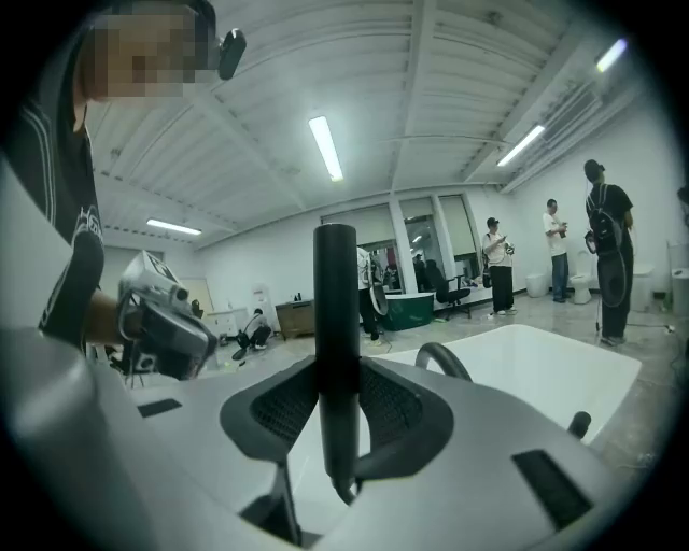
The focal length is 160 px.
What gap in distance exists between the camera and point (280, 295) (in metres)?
3.506

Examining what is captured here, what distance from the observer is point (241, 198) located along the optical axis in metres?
2.527

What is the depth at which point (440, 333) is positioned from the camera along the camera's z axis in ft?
6.765

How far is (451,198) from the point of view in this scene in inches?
119.34

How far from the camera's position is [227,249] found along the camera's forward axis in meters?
3.686

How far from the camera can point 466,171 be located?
2452mm

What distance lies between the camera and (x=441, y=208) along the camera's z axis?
2970 mm

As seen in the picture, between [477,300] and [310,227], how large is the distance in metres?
3.892

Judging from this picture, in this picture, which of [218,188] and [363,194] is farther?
[363,194]

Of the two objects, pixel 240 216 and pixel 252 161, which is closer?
pixel 252 161

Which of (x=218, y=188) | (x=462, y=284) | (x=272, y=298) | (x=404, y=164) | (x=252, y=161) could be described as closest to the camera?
(x=252, y=161)

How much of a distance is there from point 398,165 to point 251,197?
8.613 feet

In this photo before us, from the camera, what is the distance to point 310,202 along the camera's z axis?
3.211 metres

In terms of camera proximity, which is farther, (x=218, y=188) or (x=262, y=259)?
(x=262, y=259)

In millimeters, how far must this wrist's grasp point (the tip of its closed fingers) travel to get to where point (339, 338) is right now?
22

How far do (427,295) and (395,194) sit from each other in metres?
2.194

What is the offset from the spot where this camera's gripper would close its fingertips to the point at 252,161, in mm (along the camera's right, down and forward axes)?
(-1221, -1653, 1681)

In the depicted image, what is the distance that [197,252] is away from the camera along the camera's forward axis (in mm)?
3687

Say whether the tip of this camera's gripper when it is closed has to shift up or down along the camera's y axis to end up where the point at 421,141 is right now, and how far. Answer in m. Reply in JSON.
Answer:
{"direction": "up", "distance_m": 2.065}

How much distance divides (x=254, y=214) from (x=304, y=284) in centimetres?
191.8

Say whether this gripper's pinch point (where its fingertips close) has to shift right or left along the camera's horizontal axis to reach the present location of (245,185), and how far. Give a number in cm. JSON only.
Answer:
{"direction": "left", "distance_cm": 156.0}

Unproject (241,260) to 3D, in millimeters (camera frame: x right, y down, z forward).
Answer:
(-2466, -425, 3632)

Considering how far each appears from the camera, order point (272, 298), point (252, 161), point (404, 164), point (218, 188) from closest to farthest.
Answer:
1. point (252, 161)
2. point (218, 188)
3. point (404, 164)
4. point (272, 298)

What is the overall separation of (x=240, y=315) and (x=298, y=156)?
11.278ft

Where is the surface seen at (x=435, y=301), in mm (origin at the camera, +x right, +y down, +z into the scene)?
(1831, 464, 2911)

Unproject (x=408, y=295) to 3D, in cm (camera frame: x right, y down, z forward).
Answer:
(116.9, 30.3, 272.3)

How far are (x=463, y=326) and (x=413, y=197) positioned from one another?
2.692 meters
